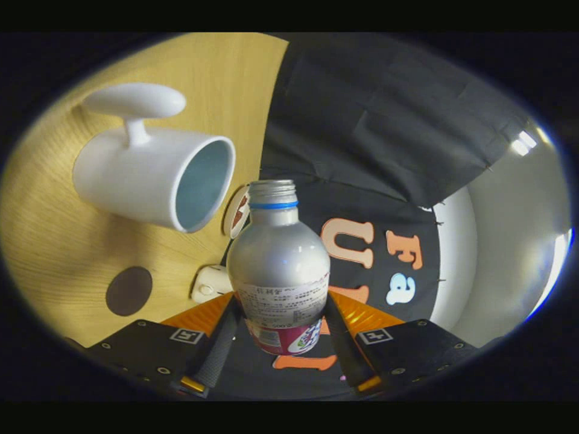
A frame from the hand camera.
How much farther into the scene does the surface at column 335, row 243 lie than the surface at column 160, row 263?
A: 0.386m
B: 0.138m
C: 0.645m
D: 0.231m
C: 0.645m

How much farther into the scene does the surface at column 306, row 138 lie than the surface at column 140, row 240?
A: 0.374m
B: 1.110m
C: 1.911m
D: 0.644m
D: 0.644m

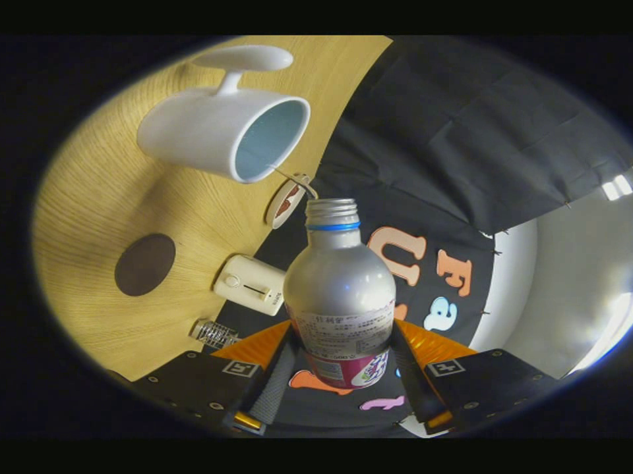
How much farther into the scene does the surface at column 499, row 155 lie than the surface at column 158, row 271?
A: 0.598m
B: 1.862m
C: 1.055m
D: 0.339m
D: 0.339m

